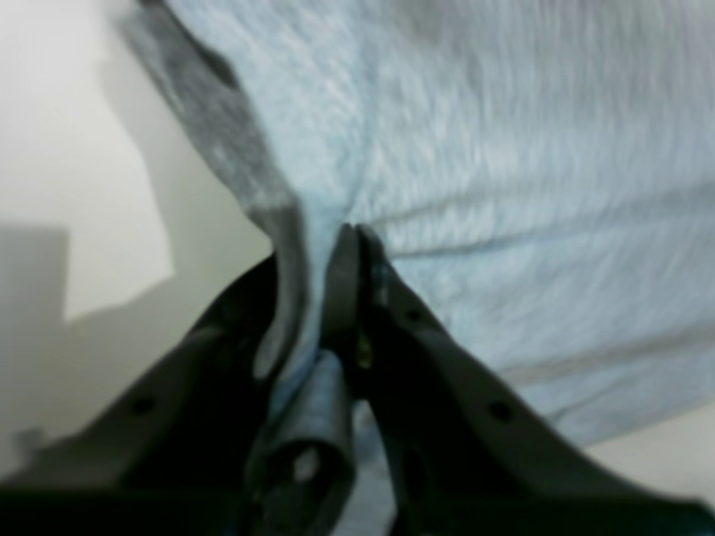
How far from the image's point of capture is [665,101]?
0.616 feet

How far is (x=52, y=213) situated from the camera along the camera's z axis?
135mm

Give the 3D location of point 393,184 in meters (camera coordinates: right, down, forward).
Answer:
(0.013, -0.030, 0.150)

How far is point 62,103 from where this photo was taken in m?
0.13

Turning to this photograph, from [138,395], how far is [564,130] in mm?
180

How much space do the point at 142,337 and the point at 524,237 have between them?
0.525 ft

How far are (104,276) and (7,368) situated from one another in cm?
5.2

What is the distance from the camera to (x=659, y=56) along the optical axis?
187 millimetres

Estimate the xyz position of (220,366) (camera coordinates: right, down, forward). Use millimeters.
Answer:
(-25, 18, 71)

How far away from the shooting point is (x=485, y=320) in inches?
6.84

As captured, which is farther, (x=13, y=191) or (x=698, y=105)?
(x=698, y=105)

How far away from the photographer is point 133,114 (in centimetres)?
13.4

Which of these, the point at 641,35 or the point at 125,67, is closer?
the point at 125,67

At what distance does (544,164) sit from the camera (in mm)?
170

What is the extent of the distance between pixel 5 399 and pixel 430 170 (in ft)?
0.61

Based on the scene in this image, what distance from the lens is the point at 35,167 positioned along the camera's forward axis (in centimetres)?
13.0

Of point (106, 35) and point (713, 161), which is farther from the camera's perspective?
point (713, 161)

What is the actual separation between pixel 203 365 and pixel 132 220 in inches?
3.91

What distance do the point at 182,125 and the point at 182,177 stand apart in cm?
1.8

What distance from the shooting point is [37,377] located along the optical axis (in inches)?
5.84

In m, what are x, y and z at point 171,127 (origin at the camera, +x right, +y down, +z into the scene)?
(-0.066, -0.049, 0.139)
